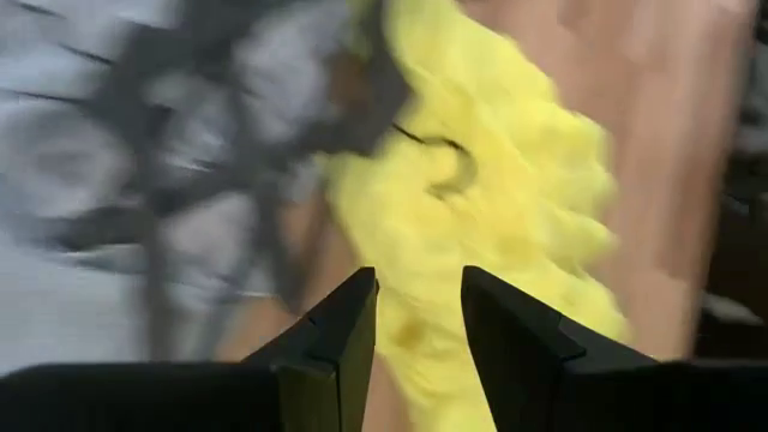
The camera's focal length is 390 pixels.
How far does the camera sit from the yellow T-shirt seen at (513, 226)? Tell me briefly.
345mm, roughly.
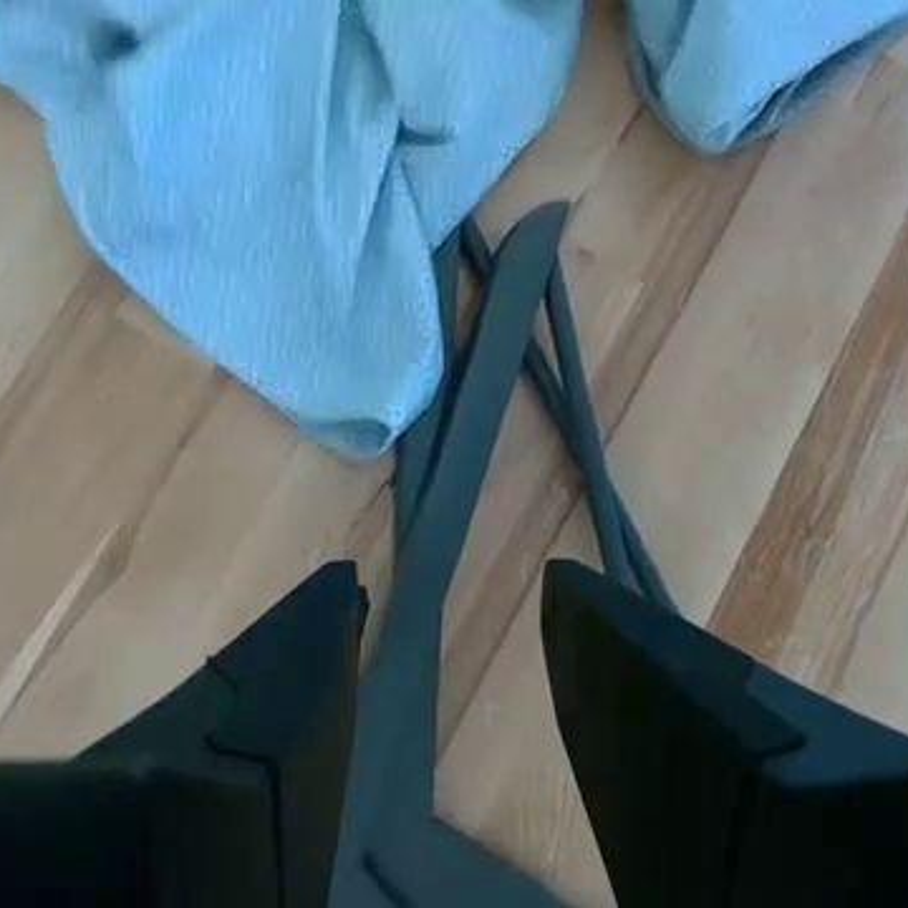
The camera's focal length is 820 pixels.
How far does the camera sit from the cloth seen at (740, 59)? Tell me briefly.
314mm, roughly.
